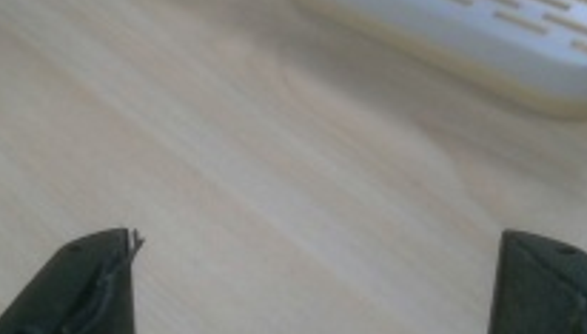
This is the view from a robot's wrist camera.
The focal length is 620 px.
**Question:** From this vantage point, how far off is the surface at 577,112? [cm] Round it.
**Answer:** It's 23 cm away.

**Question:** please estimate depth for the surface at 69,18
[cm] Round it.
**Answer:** Looks like 29 cm.

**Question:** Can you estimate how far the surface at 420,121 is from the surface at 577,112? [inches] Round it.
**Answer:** My estimate is 2 in.

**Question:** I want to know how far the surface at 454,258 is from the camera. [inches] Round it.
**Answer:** 8 in from the camera.

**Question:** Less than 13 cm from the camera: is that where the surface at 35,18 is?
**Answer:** No

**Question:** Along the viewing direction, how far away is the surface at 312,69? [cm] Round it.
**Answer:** About 26 cm.

